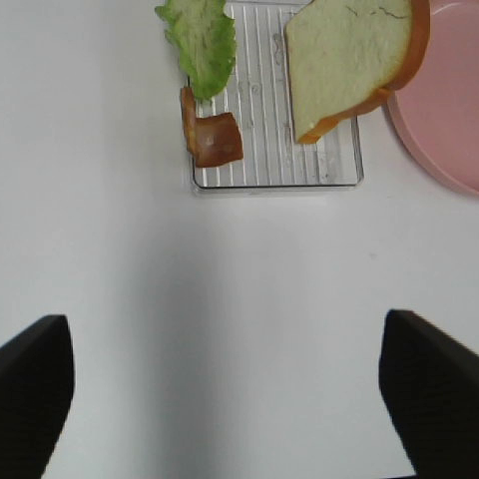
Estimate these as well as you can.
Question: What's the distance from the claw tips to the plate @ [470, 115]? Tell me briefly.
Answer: About 17.0 inches.

